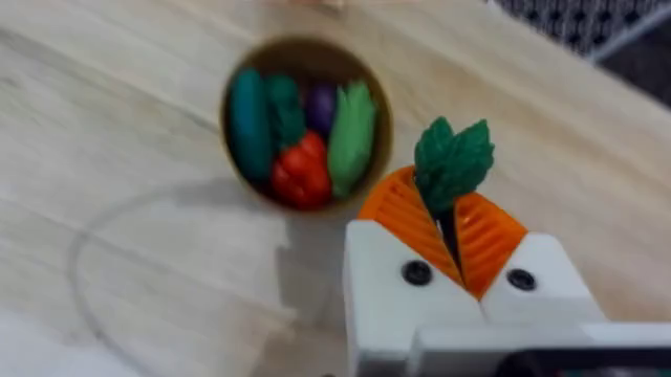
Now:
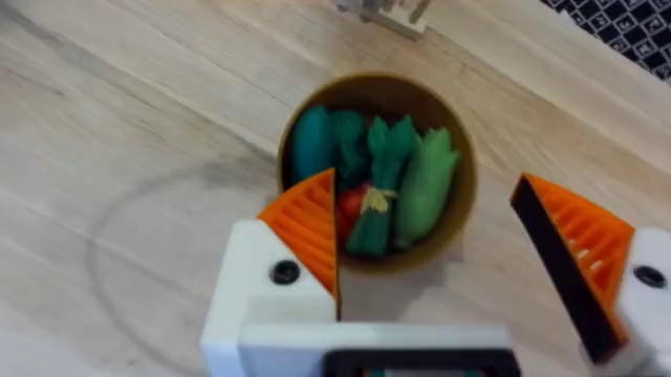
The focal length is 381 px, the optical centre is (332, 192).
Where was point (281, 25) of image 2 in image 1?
[217, 10]
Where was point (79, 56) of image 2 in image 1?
[27, 47]
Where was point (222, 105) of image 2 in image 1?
[169, 84]
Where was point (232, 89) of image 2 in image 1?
[177, 69]
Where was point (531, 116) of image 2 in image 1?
[445, 77]
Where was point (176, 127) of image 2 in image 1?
[128, 107]
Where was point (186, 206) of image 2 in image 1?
[144, 177]
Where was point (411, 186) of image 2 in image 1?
[339, 137]
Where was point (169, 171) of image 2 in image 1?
[125, 146]
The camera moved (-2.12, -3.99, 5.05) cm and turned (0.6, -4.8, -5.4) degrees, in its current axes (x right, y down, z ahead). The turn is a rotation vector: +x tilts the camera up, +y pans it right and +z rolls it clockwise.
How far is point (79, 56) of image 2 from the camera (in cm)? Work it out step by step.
Match in image 1: (27, 47)
Lens distortion: small
With the camera's turn undone = (27, 47) rotated by (-0.6, 4.8, 5.4) degrees = (91, 35)
Shift in y = 35 − 56 = -21 px
Pixels from centre = 35 − 192 = -157 px
Depth = (focal length × move down − pixels from centre × move ahead) / shift = (381 × (-3.99) − (-157) × 5.05) / (-21) = (-1520.19 − (-792.85)) / (-21) = -727.34 / (-21) = 34.6 cm
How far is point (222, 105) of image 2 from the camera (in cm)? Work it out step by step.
Match in image 1: (169, 84)
Lens distortion: small
With the camera's turn undone = (169, 84) rotated by (-0.6, 4.8, 5.4) degrees = (216, 79)
Shift in y = 79 − 105 = -26 px
Pixels from centre = 79 − 192 = -113 px
Depth = (focal length × move down − pixels from centre × move ahead) / shift = (381 × (-3.99) − (-113) × 5.05) / (-26) = (-1520.19 − (-570.65)) / (-26) = -949.54 / (-26) = 36.5 cm
